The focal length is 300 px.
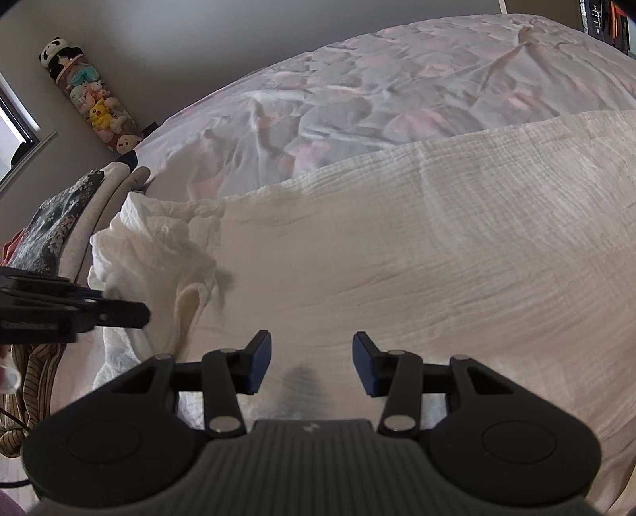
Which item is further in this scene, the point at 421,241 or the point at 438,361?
the point at 421,241

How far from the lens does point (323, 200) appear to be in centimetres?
28.2

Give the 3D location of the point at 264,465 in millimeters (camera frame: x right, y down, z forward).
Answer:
(-9, 36, 44)

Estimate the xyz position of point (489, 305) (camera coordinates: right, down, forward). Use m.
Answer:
(0.110, 0.025, 0.162)

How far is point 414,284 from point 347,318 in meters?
0.052

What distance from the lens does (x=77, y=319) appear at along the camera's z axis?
0.414ft

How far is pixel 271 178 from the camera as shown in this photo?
0.349 m

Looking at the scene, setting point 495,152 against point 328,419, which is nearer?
point 328,419

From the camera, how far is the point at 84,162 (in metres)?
1.451

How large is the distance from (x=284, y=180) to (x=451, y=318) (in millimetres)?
243

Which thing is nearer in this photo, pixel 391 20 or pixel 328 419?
pixel 328 419

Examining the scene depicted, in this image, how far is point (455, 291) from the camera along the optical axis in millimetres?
178

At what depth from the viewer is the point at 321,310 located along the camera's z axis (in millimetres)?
214

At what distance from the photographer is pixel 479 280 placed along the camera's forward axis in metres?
0.175

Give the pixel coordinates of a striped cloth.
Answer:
[36, 381]

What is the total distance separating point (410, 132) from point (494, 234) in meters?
0.170

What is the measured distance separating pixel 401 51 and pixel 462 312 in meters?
0.606

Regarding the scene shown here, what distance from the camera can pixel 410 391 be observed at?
70 millimetres
